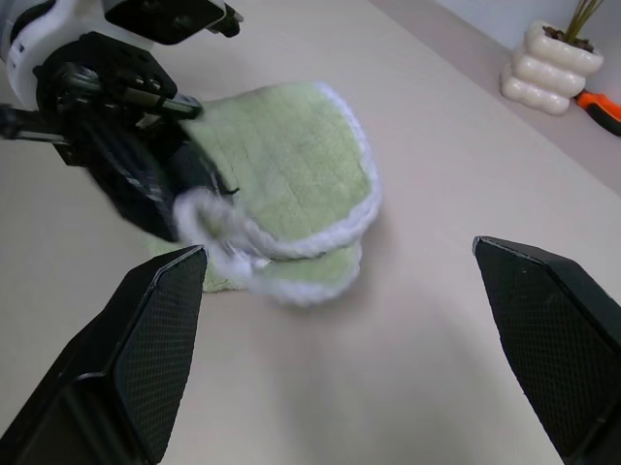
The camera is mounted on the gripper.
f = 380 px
Question: How far off is the point at column 150, row 376 from whoever took this picture? (Unit: millimetres) No need to be exact. Answer in a sentence.
Answer: In this image, the depth of the point at column 150, row 376 is roughly 67 millimetres.

Question: What's the z-distance of the point at column 550, row 113 from the camera? (Unit: millimetres) No need to be exact. Answer in a sentence.
Answer: The camera sees the point at column 550, row 113 at a depth of 499 millimetres.

Question: Please report the distance between the lens and the point at column 147, row 84. (Unit: millimetres) No need to be exact. Answer in a sentence.
Answer: From the viewpoint of this photo, the point at column 147, row 84 is 175 millimetres away.

Question: Along the optical axis, what's the offset from the point at column 584, row 349 to the point at column 252, row 173? (Unit: millimetres) No need to be exact. Answer in a sentence.
Answer: From the viewpoint, the point at column 252, row 173 is farther than the point at column 584, row 349 by approximately 162 millimetres.

Question: Compute the depth of the point at column 597, row 294 in camera coordinates. (Unit: millimetres) No need to be exact. Answer in a sentence.
Answer: The point at column 597, row 294 sits 68 millimetres from the camera.

Question: the depth at the point at column 506, row 332? (Unit: millimetres) No need to be exact. Answer in a sentence.
Answer: The point at column 506, row 332 is at a depth of 87 millimetres.

Question: Give me the direct distance from the point at column 147, row 84 to the point at column 506, row 332. (Unit: millimetres) No need to be exact. Answer in a sentence.
Answer: The distance separating the point at column 147, row 84 and the point at column 506, row 332 is roughly 173 millimetres.

Question: What's the 3D distance the point at column 584, row 349 to the point at column 597, row 294? (Unit: millimetres) No need to be exact. Answer in a sentence.
Answer: The Euclidean distance from the point at column 584, row 349 to the point at column 597, row 294 measures 11 millimetres.

